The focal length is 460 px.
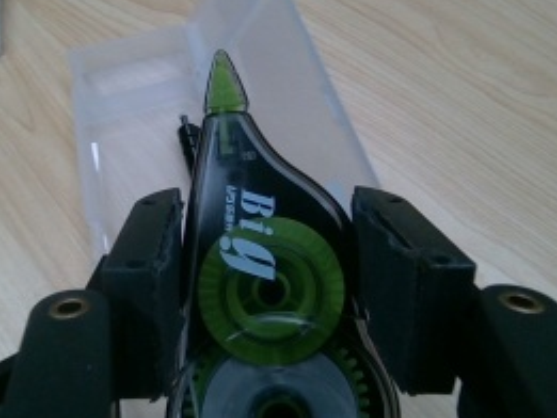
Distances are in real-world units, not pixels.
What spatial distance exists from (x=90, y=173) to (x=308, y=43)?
0.507ft

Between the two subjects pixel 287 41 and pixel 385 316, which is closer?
pixel 385 316

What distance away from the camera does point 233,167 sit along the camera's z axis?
9.3 cm

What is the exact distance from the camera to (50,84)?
10.72 inches

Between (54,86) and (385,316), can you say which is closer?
(385,316)

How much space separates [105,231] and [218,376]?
165mm

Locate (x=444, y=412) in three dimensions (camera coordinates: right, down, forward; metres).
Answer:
(0.068, 0.084, 0.202)

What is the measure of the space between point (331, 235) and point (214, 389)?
0.037m

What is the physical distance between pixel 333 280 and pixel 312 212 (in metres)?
0.014

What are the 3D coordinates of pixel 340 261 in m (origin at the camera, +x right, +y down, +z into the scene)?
(0.012, 0.010, 0.094)

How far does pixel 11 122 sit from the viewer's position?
25.9cm

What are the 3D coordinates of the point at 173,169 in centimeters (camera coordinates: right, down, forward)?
(-5.7, -2.2, 24.9)

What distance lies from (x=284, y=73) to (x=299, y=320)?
0.215 metres

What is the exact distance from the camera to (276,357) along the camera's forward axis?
8.8 centimetres

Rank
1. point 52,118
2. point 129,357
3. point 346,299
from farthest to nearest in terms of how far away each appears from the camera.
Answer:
1. point 52,118
2. point 346,299
3. point 129,357

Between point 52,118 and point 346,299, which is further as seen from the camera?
point 52,118

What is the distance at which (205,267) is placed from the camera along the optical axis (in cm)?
8.9

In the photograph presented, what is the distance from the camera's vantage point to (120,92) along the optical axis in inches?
10.63

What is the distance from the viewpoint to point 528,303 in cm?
7.2

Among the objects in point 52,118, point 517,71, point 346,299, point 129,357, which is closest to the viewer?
point 129,357

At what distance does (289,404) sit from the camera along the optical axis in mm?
88

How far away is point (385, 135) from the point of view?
262 mm
